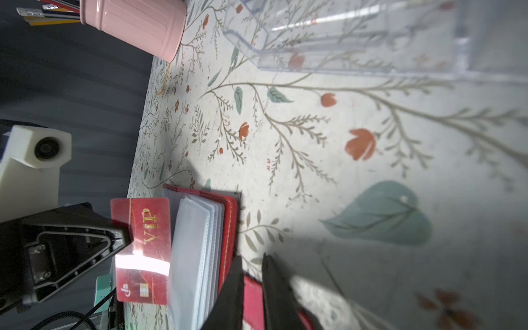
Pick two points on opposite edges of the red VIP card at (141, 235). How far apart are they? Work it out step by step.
Real span ≈ 8.2 cm
Opposite edges: (139, 198), (145, 302)
Span in pixels = √((145 − 139)² + (302 − 198)²) = 104 px
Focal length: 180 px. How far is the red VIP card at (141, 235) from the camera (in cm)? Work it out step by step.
Depth = focal length × real span ÷ span in pixels = 180 × 8.2 ÷ 104 = 14.2 cm
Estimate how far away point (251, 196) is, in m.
0.12
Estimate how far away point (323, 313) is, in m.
0.07
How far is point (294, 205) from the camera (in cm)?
8.9
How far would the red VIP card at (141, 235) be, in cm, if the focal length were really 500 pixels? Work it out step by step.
Depth = focal length × real span ÷ span in pixels = 500 × 8.2 ÷ 104 = 39.4 cm
